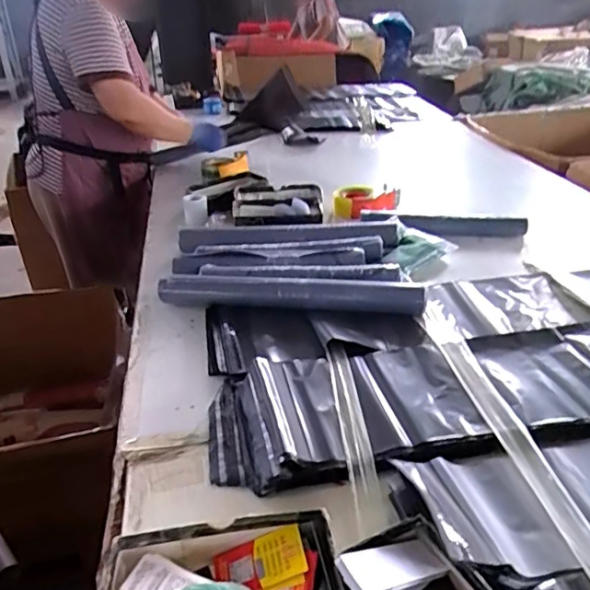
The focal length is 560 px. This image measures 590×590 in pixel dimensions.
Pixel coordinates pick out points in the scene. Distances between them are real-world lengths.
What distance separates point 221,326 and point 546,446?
52.3 cm

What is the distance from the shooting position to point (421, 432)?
713 millimetres

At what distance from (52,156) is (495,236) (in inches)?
39.37

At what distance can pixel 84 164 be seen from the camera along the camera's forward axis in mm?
1412

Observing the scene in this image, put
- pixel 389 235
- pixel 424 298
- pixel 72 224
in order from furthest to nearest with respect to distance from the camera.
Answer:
pixel 72 224 → pixel 389 235 → pixel 424 298

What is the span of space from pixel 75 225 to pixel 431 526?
5.147ft

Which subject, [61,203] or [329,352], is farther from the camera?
[61,203]

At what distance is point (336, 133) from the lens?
1748mm

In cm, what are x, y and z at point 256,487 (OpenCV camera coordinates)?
(-4.6, 23.0, 67.1)

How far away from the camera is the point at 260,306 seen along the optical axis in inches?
39.08

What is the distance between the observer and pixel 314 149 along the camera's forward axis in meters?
1.73

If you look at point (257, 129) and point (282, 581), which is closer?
point (282, 581)

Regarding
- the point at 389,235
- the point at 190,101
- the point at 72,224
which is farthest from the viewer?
the point at 190,101

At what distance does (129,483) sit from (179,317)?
36.9 centimetres

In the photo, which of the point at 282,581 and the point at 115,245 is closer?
the point at 282,581

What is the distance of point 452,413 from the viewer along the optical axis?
737 millimetres

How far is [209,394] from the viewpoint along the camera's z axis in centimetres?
82.0

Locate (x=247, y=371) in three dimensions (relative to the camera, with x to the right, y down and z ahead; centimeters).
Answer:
(-7.1, 11.3, 83.4)

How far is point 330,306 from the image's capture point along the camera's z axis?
0.97 meters

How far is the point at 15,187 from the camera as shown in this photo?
6.118ft

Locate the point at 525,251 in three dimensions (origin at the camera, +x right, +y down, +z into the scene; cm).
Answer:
(48.2, -9.1, 117.5)

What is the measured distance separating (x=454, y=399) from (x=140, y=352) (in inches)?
19.23

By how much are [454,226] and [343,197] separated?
273mm
